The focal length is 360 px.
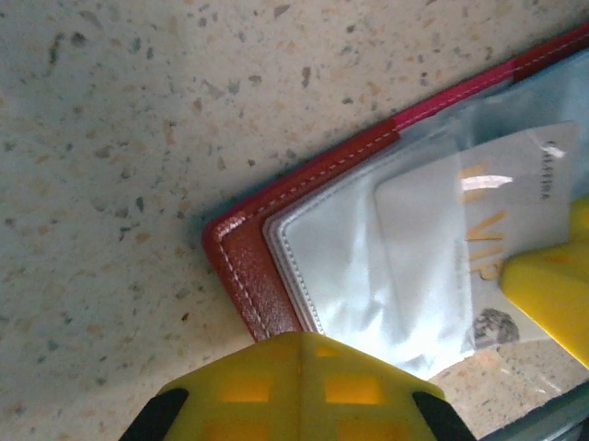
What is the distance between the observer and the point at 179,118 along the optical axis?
0.073m

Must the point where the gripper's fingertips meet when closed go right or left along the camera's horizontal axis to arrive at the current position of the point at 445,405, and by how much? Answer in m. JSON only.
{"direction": "right", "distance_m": 0.024}

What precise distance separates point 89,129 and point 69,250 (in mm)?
25

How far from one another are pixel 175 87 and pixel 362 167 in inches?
1.91

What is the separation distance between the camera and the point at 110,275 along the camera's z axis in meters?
0.078

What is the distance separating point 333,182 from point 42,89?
63mm

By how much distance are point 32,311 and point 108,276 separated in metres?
0.016

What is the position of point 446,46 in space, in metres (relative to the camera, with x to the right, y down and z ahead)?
(0.041, -0.046, 0.095)

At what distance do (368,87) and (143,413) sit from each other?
84 millimetres

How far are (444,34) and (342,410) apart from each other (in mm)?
93

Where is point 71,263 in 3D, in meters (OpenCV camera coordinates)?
(-0.046, 0.009, 0.074)

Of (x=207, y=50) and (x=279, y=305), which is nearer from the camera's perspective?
(x=207, y=50)

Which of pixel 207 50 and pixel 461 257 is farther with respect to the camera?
pixel 461 257

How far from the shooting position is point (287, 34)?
7.6 centimetres

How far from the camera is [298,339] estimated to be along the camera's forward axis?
84 mm

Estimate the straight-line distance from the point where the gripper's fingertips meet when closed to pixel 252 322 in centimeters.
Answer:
1.5

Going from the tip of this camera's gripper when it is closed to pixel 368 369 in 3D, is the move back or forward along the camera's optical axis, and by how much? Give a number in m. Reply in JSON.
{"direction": "back", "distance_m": 0.022}

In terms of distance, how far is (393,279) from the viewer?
0.108 metres

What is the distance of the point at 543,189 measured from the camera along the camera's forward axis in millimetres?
111

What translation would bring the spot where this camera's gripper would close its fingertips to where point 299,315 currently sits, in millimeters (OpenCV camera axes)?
(0, -7, 9)

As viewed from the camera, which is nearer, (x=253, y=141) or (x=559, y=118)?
(x=253, y=141)

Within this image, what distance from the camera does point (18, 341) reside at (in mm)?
75

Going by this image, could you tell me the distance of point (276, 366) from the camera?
7.2 cm

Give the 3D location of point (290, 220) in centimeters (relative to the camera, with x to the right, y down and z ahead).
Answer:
(-0.1, 0.0, 8.9)

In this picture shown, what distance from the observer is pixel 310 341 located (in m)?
0.083
